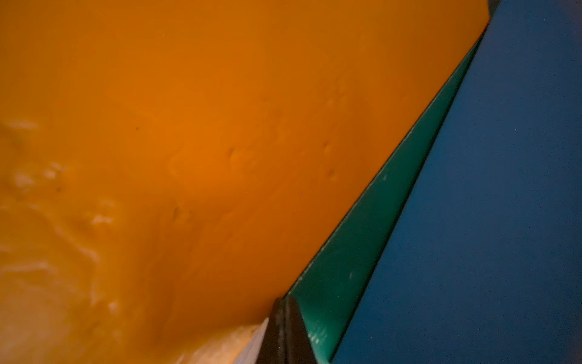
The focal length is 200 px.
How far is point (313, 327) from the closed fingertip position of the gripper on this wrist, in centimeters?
2.6

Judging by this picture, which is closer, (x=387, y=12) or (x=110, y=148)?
(x=110, y=148)

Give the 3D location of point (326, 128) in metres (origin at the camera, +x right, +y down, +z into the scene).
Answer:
(0.019, -0.026, 0.099)

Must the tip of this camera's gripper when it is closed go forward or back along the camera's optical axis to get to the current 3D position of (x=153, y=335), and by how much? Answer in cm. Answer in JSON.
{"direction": "back", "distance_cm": 2.4}

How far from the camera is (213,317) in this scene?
0.266 ft

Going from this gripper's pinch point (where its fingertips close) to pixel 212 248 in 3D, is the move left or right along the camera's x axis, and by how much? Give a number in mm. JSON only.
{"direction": "left", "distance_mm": 29}

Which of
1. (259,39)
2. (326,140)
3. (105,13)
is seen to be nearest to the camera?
(105,13)

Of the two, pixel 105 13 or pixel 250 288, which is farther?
pixel 250 288

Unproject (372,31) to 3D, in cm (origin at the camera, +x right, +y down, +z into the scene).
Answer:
(4.5, -7.7, 10.7)

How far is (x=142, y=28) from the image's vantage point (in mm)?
61

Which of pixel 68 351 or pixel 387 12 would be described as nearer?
pixel 68 351

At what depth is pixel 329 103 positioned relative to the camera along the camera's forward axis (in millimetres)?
98

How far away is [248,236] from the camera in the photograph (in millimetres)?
85

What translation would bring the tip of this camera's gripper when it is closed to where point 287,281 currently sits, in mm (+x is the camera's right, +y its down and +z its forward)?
(0, -9, 1)

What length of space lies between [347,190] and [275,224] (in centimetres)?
4.4

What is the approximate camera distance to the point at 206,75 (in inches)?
2.80

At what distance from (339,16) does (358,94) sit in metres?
0.034

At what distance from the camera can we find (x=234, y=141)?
0.078 m

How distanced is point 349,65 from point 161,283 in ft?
0.394

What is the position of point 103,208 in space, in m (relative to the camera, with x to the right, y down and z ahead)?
(-0.056, 0.006, 0.062)

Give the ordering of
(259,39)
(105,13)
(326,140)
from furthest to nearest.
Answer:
(326,140), (259,39), (105,13)

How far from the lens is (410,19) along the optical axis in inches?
4.78

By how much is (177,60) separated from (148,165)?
1.32 inches

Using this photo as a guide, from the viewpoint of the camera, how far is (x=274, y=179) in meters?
0.088

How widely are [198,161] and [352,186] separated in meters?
0.078

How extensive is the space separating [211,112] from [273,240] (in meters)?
0.054

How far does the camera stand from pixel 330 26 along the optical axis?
94 millimetres
